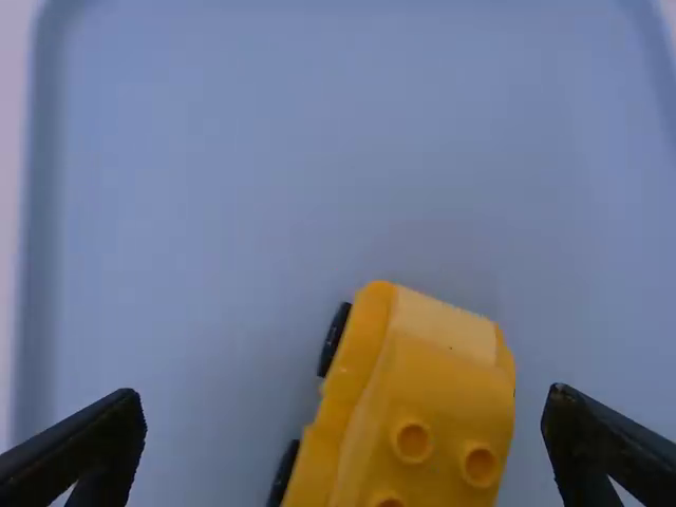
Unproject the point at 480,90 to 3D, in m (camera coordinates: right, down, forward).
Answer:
(0.068, -0.081, 0.198)

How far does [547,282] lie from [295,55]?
0.154 metres

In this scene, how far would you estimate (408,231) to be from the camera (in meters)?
0.180

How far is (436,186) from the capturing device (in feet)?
0.611

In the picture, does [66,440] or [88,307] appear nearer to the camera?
[66,440]

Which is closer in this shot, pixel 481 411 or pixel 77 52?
pixel 481 411

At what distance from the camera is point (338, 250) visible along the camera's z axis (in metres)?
0.176

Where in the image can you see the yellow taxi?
(423, 407)

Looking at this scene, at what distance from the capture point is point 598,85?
0.205 metres

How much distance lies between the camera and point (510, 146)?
0.194 meters

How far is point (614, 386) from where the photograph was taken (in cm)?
17.5

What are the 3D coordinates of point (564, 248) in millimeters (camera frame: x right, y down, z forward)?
(102, -4, 186)

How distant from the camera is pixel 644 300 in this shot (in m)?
0.185

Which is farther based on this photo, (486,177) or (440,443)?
(486,177)

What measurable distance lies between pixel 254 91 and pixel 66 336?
0.418 feet

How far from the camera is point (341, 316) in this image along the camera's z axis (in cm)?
15.5

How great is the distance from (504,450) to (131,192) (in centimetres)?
16.2

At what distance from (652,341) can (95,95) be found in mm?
265
